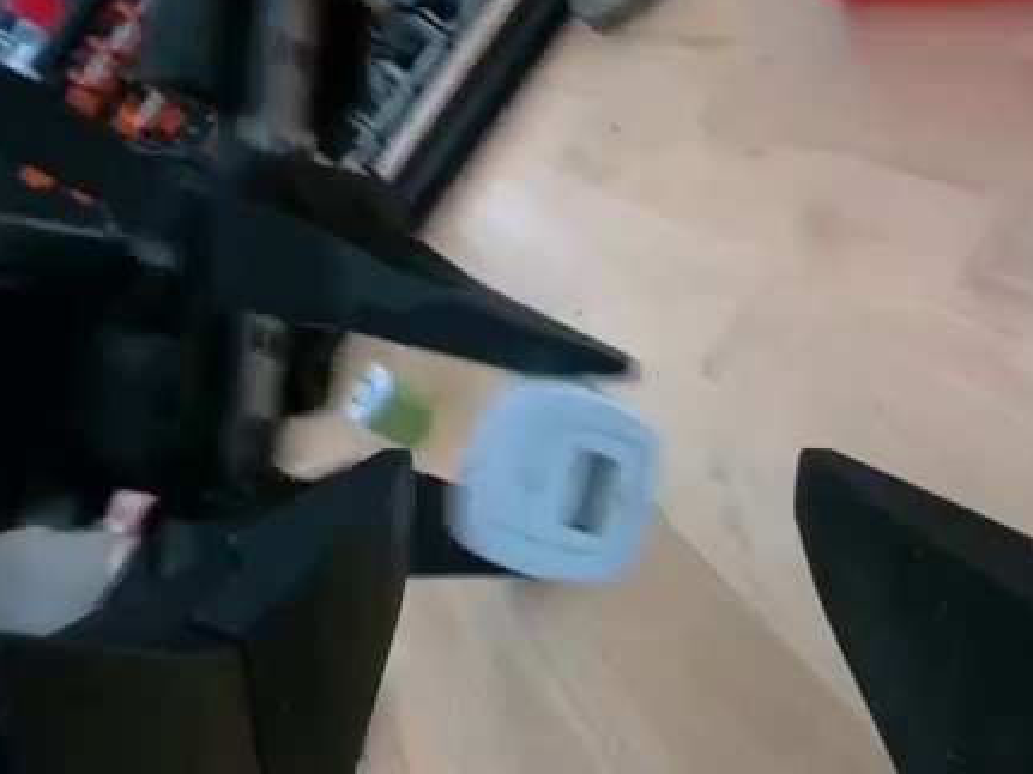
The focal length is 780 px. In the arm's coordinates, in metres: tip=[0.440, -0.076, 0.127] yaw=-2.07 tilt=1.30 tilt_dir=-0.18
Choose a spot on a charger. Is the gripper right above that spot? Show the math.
Charger: at (564, 485)
Where the gripper would land: (1000, 708)
Error right in the picture ~ -0.010 m
Error up in the picture ~ 0.005 m
Picture right, in the arm's axes = (cos(yaw), sin(yaw)) = (cos(-2.07), sin(-2.07)) = (-0.479, -0.878)
Picture up, in the arm's axes = (-sin(yaw), cos(yaw)) = (0.878, -0.479)
Move = error right * picture right + error up * picture up = -0.010 * (-0.479, -0.878) + 0.005 * (0.878, -0.479) = (0.009, 0.006) m
Goal = tip + move = (0.440, -0.076) + (0.009, 0.006) = (0.449, -0.070) m
Length of the move = sqrt(0.009**2 + 0.006**2) = 0.011 m
Lined up (within 0.02 m)? 0.011 < 0.02, so yes
